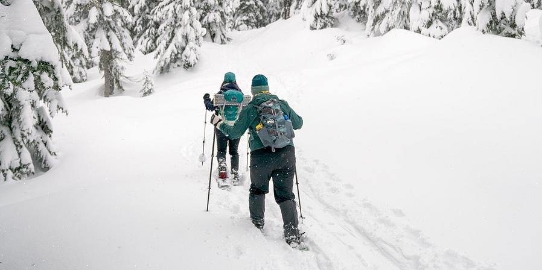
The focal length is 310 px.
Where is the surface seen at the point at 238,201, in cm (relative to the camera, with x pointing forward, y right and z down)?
(533, -56, 116)

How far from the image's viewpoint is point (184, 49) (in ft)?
64.7

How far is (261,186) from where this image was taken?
420 cm

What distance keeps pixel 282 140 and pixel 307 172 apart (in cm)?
326

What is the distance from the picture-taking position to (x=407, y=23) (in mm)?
18344

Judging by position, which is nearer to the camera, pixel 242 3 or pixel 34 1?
pixel 34 1

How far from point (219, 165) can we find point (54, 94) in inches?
196

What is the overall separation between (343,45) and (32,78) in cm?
1762

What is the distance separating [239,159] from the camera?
303 inches

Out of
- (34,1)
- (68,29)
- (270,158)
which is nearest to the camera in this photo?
(270,158)

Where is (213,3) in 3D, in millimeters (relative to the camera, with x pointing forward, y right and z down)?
(24562, -4612, -10504)

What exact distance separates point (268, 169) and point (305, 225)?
1325 millimetres

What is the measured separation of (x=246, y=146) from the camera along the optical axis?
8.63 meters

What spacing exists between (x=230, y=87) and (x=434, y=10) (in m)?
15.5

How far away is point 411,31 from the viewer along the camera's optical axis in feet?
52.7

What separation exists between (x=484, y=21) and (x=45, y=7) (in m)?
13.3

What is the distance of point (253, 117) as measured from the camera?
397 cm

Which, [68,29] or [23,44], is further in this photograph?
[68,29]

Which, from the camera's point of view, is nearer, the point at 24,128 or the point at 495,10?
the point at 24,128

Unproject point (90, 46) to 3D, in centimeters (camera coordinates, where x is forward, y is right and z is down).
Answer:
(1745, -1024, -503)

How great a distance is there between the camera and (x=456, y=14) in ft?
53.2

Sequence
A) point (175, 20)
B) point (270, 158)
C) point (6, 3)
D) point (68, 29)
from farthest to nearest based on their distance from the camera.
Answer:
point (175, 20) > point (68, 29) > point (6, 3) > point (270, 158)

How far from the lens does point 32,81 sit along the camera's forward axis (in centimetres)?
443
